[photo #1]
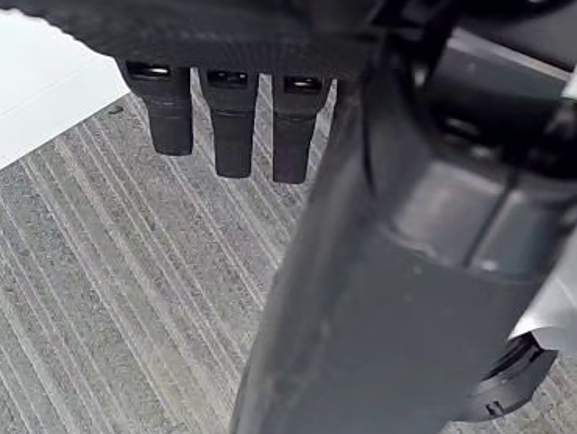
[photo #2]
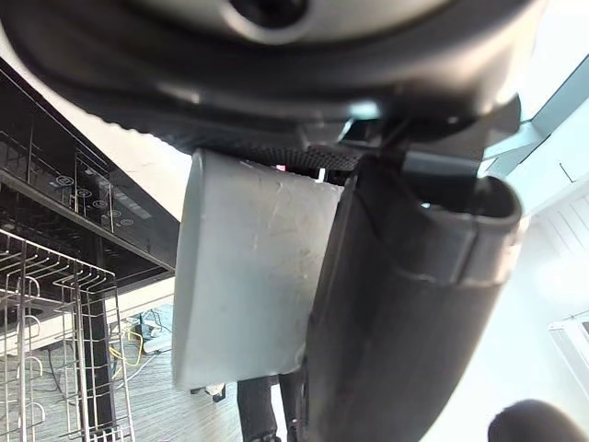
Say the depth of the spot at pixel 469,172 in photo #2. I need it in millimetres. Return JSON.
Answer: {"answer_mm": 62}
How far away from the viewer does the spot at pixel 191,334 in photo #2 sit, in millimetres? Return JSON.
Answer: {"answer_mm": 84}
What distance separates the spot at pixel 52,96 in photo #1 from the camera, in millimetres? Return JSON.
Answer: {"answer_mm": 663}
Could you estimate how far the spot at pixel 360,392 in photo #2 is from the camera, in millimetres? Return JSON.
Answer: {"answer_mm": 71}
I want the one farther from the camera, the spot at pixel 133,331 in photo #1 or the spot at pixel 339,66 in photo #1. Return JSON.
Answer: {"answer": "spot at pixel 133,331 in photo #1"}
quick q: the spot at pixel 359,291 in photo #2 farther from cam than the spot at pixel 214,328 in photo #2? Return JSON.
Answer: {"answer": false}
